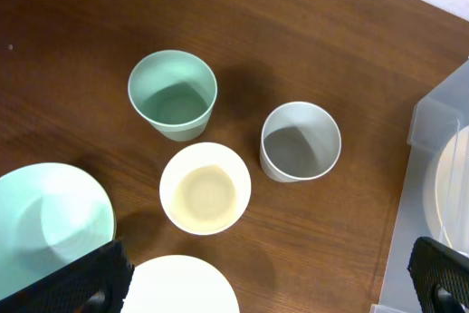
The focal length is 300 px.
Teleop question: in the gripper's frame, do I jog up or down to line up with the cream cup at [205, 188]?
Down

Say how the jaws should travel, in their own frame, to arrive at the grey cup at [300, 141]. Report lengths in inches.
Right: 1.3 inches, down: 2.9 inches, forward: 9.9 inches

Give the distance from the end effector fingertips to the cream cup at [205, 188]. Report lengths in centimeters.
24.3 centimeters

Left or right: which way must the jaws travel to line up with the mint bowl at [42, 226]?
Left

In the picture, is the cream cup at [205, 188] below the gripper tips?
No

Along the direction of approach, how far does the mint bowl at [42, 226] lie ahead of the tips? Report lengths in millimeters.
157 millimeters

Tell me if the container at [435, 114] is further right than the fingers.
Yes

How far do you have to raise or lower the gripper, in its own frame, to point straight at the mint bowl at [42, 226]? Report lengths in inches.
Down: 4.9 inches

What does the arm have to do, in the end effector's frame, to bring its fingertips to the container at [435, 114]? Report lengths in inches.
Right: 7.6 inches, down: 1.7 inches, forward: 10.2 inches

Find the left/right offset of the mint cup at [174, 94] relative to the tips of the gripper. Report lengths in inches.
Left: 4.5 inches

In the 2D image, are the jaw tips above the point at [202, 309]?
Yes

